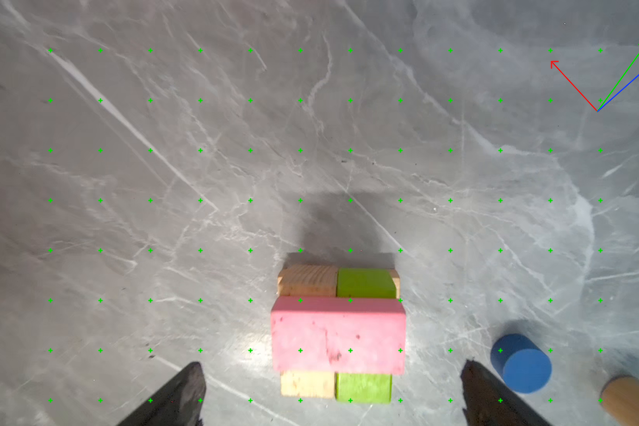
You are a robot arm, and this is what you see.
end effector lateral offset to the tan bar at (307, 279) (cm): 1.2 left
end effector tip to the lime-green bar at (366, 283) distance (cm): 5.0
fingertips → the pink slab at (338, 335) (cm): 2.3
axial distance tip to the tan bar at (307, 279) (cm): 4.7
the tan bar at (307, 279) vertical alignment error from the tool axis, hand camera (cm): 0.4 up
